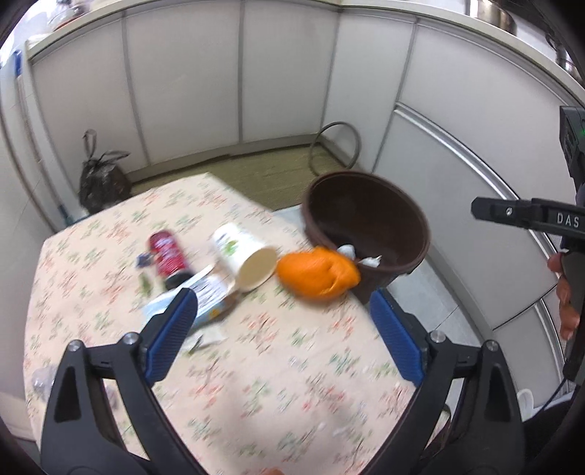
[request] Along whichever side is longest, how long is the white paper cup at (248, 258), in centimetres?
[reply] Roughly 9.7 cm.
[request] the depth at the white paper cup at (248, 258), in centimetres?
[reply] Close to 26.4 cm.
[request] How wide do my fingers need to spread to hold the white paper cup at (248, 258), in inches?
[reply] I'd put it at 2.2 in.
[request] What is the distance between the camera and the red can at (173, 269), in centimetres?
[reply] The depth is 26.4 cm.
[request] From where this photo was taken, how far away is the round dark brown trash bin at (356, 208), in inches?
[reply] It's roughly 20.9 in from the lens.
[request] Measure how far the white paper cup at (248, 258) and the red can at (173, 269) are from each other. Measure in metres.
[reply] It comes to 0.102 m.
